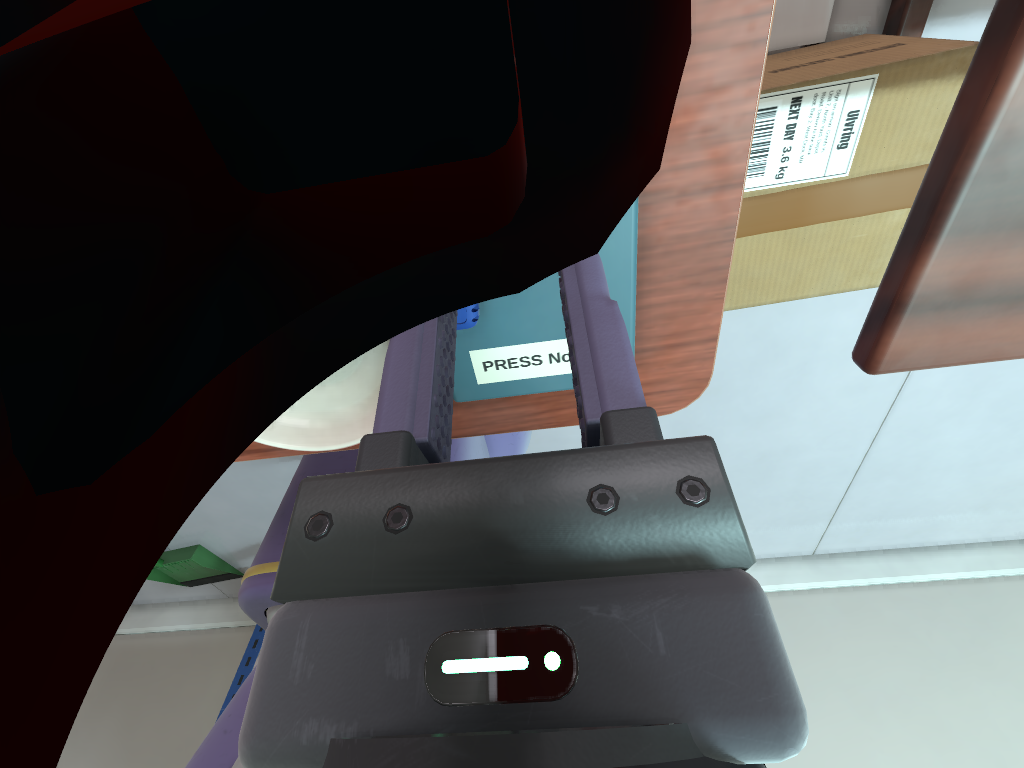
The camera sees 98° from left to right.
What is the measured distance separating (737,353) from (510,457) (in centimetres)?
95.7

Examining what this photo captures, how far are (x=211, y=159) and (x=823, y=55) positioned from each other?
73.4 centimetres

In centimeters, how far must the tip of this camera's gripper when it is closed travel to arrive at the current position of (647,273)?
9.0

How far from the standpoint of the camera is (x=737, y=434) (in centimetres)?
106.2

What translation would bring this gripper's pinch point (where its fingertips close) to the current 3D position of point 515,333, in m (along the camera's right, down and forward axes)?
(0.004, 0.008, 0.070)

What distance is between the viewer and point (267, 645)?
6.1 cm

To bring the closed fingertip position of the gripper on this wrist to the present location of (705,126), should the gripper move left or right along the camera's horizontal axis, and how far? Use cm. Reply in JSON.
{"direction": "right", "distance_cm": 6.9}

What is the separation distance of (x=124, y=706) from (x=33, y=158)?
82.74 inches

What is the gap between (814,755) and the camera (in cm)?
107.2

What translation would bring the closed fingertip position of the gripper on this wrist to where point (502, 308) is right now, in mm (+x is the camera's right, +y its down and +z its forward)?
(-2, -2, 62)

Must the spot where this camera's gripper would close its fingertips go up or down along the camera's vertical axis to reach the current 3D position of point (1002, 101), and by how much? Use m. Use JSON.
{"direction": "up", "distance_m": 0.058}

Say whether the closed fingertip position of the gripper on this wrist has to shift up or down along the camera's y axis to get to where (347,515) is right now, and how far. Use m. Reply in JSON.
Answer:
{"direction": "down", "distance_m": 0.051}

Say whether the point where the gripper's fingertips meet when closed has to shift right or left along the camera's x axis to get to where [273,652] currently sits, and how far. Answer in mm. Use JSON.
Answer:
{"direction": "left", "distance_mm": 30}

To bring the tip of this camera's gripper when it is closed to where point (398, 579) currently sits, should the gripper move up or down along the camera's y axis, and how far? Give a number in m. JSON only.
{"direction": "down", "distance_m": 0.058}

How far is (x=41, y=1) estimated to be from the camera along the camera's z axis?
0.02m

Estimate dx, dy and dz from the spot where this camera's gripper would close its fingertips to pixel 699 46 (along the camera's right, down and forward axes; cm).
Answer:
(6.1, -7.7, 1.4)

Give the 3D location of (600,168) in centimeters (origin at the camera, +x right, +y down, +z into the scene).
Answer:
(0.4, -1.0, 2.0)

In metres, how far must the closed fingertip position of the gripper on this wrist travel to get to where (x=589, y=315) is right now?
0.04

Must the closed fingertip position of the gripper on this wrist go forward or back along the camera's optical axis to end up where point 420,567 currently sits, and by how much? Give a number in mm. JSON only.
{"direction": "back", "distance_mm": 63}

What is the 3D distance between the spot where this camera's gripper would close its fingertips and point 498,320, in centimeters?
6.6
